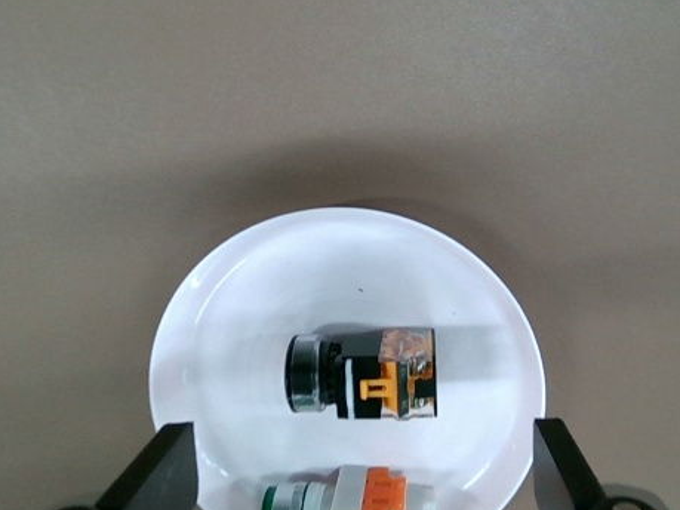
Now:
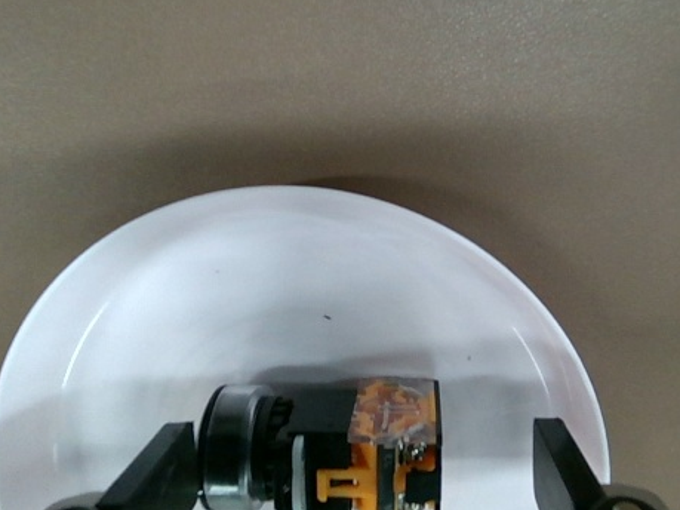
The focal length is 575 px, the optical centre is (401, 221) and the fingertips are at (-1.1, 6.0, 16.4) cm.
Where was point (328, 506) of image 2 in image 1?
[367, 403]
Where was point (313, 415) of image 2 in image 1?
[355, 349]
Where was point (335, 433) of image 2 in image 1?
[370, 356]
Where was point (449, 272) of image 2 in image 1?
[439, 258]
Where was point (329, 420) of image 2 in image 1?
[366, 351]
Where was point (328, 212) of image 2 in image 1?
[360, 222]
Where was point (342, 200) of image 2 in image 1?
[370, 215]
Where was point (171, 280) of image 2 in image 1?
[258, 270]
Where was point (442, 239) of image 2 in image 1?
[435, 237]
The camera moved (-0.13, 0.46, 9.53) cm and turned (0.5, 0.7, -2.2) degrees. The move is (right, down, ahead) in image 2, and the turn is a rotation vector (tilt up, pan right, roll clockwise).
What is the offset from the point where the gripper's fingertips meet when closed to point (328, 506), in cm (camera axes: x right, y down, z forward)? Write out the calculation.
Match in image 1: (367, 403)
Lens distortion: small
Corrected for the turn = (367, 403) rotated by (-0.5, -0.7, 2.2) degrees = (353, 407)
Shift in y = 407 - 506 = -99 px
Pixels from centre = 407 - 221 = 186 px
Depth = (focal length * move down - pixels from centre * move ahead) / shift = (575 * 0.46 - 186 * 9.53) / (-99) = (264.5 - 1772.58) / (-99) = -1508.08 / (-99) = 15.2 cm
Right of the camera = (x - centre x) * depth / focal length = (328 - 401) * 15.2 / 575 = -1.9 cm
Down from the camera = (y - centre y) * depth / focal length = (506 - 221) * 15.2 / 575 = 7.5 cm
From the fingertips = (right, down, depth) - fingertips = (-1.9, 7.5, 15.2) - (-1.1, 6.0, 16.4) = (-0.8, 1.5, -1.2) cm
Between the fingers? maybe
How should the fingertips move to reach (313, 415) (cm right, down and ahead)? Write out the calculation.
Match in image 1: (355, 349)
Lens distortion: small
Corrected for the turn = (355, 349) rotated by (-0.5, -0.7, 2.2) degrees = (343, 352)
Shift in y = 352 - 415 = -63 px
Pixels from centre = 352 - 221 = 131 px
Depth = (focal length * move down - pixels from centre * move ahead) / shift = (575 * 0.46 - 131 * 9.53) / (-63) = (264.5 - 1248.43) / (-63) = -983.93 / (-63) = 15.6 cm
Right of the camera = (x - centre x) * depth / focal length = (313 - 401) * 15.6 / 575 = -2.4 cm
Down from the camera = (y - centre y) * depth / focal length = (415 - 221) * 15.6 / 575 = 5.3 cm
From the fingertips = (right, down, depth) - fingertips = (-2.4, 5.3, 15.6) - (-1.1, 6.0, 16.4) = (-1.3, -0.7, -0.8) cm
Between the fingers? yes
